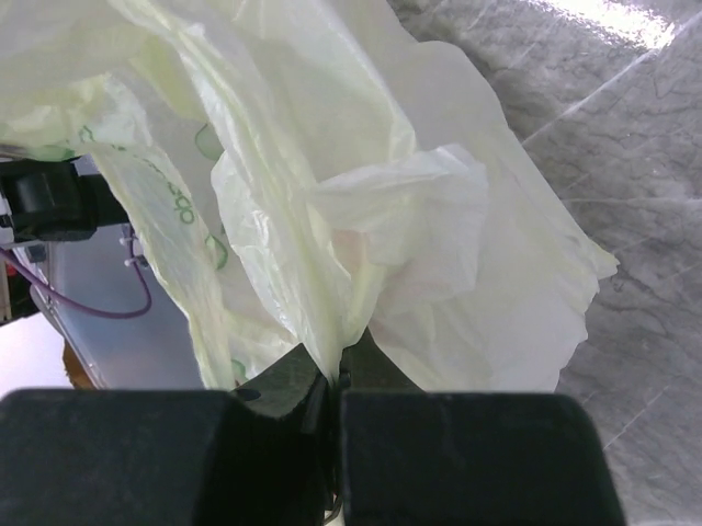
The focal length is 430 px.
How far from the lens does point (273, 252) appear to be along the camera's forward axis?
11.9 cm

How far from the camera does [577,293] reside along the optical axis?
0.227 metres

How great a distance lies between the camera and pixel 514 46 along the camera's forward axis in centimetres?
23.2

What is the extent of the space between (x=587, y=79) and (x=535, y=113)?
2.9 cm

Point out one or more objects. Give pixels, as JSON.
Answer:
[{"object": "pale-green film", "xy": [362, 218]}]

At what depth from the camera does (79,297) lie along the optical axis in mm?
824

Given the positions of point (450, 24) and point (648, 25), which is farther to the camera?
point (450, 24)

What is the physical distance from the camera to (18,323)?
5.640 feet

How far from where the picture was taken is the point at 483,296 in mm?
217

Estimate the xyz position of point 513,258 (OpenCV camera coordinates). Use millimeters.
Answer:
(80, -1, 224)

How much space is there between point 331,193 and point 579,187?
0.162 meters

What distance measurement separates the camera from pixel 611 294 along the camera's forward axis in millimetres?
228

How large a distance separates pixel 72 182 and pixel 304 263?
17.99 inches

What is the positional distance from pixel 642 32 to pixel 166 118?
0.248 meters

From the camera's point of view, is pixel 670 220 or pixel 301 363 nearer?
pixel 301 363

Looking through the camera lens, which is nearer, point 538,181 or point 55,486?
point 55,486

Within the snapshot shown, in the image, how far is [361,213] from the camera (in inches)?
5.18

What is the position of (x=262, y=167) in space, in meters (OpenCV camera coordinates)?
(-0.028, -0.027, 0.126)
